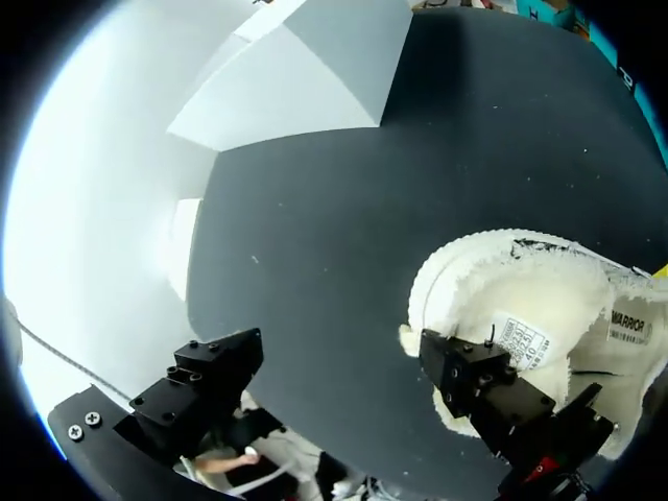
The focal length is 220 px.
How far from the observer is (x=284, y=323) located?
0.750 ft

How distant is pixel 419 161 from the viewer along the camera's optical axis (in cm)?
16.9

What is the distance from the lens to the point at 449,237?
5.95 inches

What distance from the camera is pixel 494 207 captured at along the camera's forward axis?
0.438 ft

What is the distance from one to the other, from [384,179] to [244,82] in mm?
162

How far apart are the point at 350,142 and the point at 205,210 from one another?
1.094 ft

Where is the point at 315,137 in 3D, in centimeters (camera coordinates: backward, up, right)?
(-23.5, 14.2, -3.0)

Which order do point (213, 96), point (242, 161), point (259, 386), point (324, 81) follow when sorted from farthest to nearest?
point (242, 161)
point (259, 386)
point (213, 96)
point (324, 81)

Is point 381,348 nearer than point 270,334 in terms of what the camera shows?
Yes

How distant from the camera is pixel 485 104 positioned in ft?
0.442

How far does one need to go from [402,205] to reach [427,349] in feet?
0.392

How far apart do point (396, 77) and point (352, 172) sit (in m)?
0.136

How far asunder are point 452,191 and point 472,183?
0.061ft

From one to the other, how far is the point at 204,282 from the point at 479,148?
0.444 m

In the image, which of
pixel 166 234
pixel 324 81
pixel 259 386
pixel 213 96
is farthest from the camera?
pixel 166 234

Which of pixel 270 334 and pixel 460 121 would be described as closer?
pixel 460 121

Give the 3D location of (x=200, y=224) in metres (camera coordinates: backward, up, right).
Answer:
(-0.385, 0.065, -0.287)

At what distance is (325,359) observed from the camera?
0.644 ft

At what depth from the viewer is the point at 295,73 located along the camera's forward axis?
0.127m

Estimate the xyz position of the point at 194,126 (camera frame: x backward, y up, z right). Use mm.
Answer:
(-249, 208, -234)

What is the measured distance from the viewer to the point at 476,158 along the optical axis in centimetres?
14.2

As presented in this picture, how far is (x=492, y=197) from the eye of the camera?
0.135 meters

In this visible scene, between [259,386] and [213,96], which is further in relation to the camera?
[259,386]
